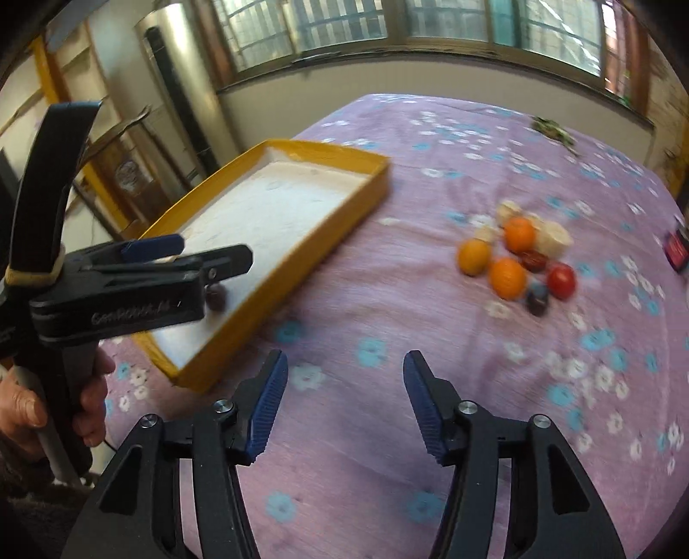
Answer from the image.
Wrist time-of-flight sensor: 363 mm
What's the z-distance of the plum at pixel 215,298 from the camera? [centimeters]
around 23 centimeters

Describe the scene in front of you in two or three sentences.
A table covered with a purple cloth with blue and white flowers stands near a row of windows. A shallow box with yellow sides and a white inside sits on the left, and a small cluster of colourful fruit-like items lies on the right. A person's hand holds a black gripper at the left edge, and two more black gripper fingers reach in from the bottom.

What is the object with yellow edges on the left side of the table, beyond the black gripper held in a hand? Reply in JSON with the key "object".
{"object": "shallow open box"}

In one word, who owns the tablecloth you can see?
Unknown

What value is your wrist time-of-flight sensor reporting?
It reads 363 mm.

